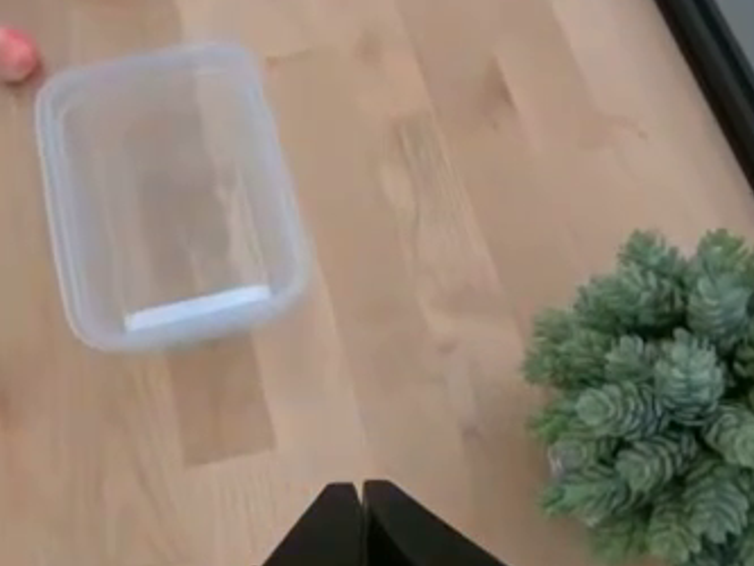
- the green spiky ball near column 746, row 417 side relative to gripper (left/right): right
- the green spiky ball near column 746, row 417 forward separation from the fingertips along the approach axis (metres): 0.13
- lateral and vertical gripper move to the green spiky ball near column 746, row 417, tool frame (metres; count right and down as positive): 0.15, 0.04
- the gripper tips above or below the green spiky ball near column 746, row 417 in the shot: below
